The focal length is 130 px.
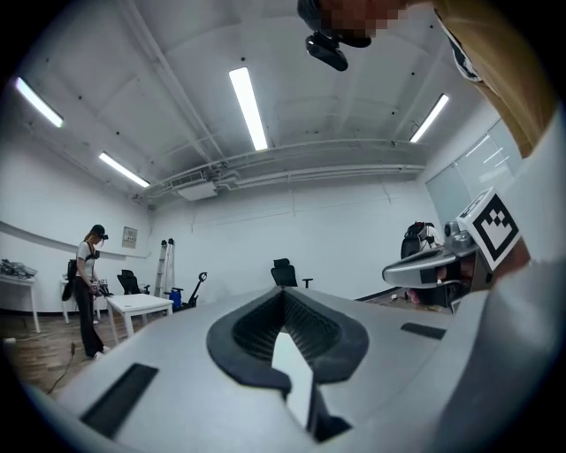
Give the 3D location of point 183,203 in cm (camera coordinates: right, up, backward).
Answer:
(-282.6, 56.9, -331.7)

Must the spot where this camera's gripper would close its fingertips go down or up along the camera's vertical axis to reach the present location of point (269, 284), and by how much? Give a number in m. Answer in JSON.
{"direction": "down", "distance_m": 1.204}

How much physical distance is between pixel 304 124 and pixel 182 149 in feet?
8.675

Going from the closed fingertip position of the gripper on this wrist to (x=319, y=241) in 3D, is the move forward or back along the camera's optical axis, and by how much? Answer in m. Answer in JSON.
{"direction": "forward", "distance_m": 2.662}

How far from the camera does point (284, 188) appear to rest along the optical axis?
10.510 feet

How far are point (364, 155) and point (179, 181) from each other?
4677 mm

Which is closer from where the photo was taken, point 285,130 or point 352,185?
point 285,130

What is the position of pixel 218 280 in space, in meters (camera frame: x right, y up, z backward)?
(-1.403, -1.260, -2.689)

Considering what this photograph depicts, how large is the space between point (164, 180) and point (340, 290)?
14.549ft

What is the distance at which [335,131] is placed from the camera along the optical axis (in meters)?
2.636

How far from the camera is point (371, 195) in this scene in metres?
2.998

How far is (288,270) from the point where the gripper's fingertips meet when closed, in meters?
2.628

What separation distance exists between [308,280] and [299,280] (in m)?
0.291

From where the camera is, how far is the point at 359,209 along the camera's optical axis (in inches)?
114.53

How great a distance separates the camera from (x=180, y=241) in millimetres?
2996

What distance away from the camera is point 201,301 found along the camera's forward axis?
2568 millimetres

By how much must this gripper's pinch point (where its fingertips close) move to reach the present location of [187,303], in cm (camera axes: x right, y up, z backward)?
(-169.8, -138.2, -176.4)

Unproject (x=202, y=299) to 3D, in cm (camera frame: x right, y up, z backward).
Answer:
(-184.5, -176.0, -257.9)

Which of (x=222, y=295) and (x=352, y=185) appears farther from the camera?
(x=352, y=185)

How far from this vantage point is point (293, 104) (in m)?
1.976

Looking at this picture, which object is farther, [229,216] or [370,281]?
[229,216]

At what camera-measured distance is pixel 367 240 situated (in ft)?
8.830

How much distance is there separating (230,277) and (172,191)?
2.652 meters

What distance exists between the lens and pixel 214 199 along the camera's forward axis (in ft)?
10.736

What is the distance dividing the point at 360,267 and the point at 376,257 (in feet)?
1.535
